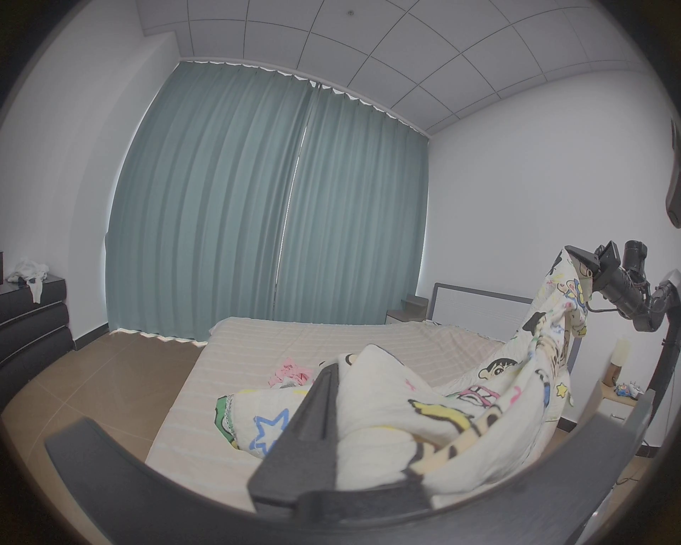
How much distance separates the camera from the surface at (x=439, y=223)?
195 centimetres from the camera.
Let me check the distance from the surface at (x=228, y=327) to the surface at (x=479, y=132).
Just about 295 centimetres.
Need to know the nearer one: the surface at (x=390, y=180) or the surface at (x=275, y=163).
It's the surface at (x=275, y=163).
